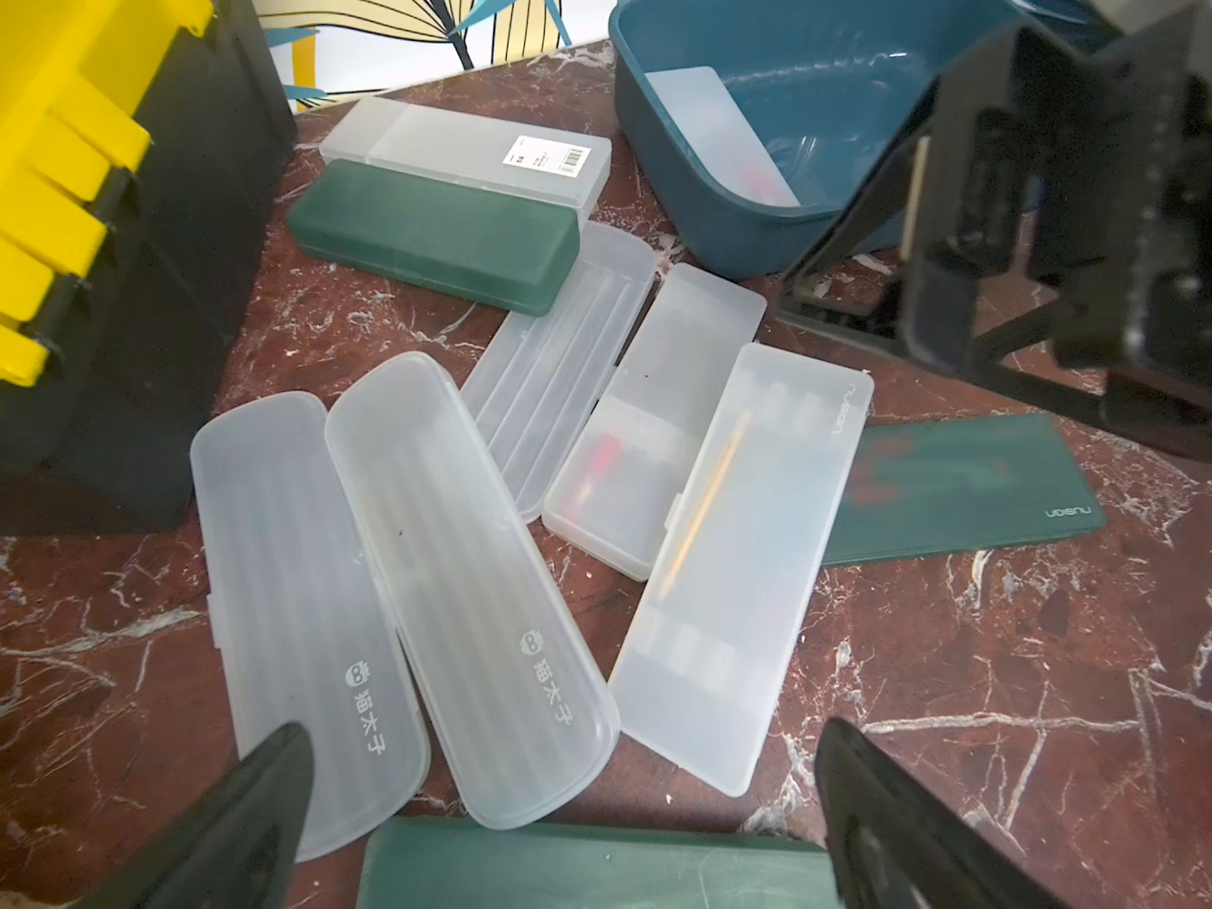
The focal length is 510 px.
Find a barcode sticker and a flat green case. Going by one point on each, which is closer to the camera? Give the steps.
Barcode sticker: at (549, 157), depth ≈ 36.3 cm
Flat green case: at (962, 486), depth ≈ 28.9 cm
Comparison: 28.9 < 36.3
Answer: flat green case
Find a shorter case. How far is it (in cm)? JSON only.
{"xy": [629, 441], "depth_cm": 29.5}
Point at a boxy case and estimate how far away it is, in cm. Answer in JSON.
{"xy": [466, 149], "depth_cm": 37.3}
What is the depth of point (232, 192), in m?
0.321
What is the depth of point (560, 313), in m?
0.342
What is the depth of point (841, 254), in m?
0.163
